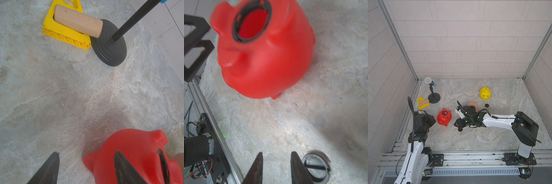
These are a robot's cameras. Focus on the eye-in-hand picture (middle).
Estimate the sideways and vertical offset of the round black plug at x=316, y=167 from the gripper's line of sight. In centimeters, please.
right 5.4cm and down 5.4cm

what's the forward distance to the round black plug at x=316, y=167 from the fingertips along the gripper's pointing direction
In centimeters, please.
2.4cm

